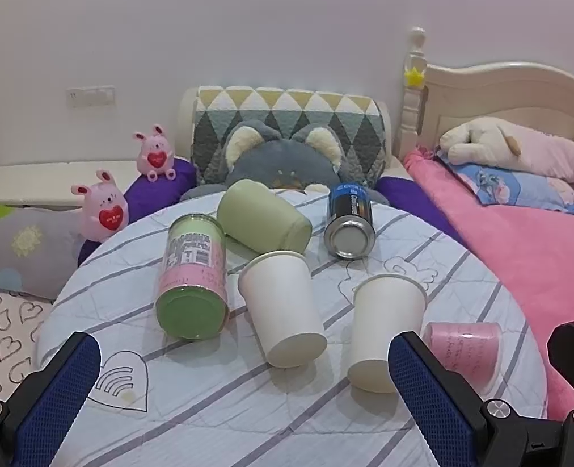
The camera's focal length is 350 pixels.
Q: Looking at this photo, is the surface at x=32, y=266 or the surface at x=167, y=365 farther from where the picture was taken?
A: surface at x=32, y=266
Q: Of the surface at x=262, y=90 and the surface at x=80, y=424, which is a longer way from the camera?
A: surface at x=262, y=90
Q: I'm wondering how far the surface at x=167, y=365 is from the surface at x=262, y=90. (in inches) Digits only.
A: 43.5
Q: What's the depth of the surface at x=449, y=213 in this frame? (in inches) Digits only.
A: 37.2
Q: Of the surface at x=171, y=384 and the surface at x=81, y=424, which one is farther from the camera?
A: surface at x=171, y=384
Q: Between the surface at x=32, y=266 and the surface at x=171, y=384, how far is it? (in inches) Digits only.
A: 34.5
